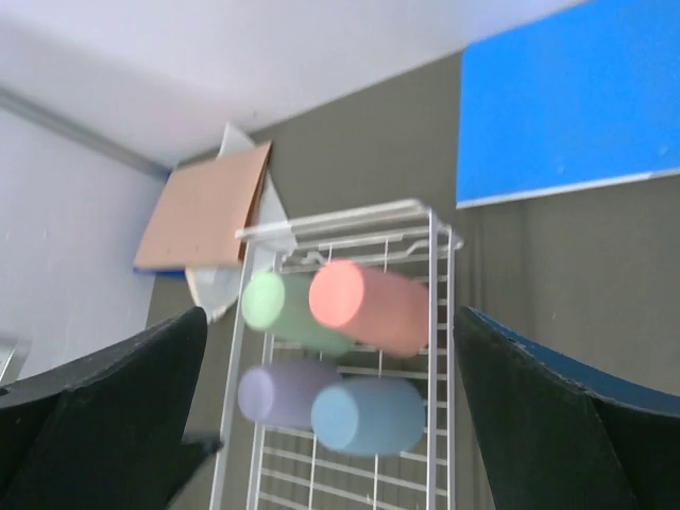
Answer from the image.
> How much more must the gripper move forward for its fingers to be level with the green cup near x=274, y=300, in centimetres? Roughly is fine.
about 15 cm
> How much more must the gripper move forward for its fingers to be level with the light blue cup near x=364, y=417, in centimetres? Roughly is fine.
about 4 cm
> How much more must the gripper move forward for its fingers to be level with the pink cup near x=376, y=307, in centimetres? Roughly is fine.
about 12 cm
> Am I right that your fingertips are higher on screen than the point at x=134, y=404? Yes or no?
yes
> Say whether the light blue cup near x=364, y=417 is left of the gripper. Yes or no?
no
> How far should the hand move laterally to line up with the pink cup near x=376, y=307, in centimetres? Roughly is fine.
4 cm to the right
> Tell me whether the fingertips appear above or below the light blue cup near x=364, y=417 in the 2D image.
above
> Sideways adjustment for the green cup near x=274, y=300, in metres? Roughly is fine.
0.06 m to the left
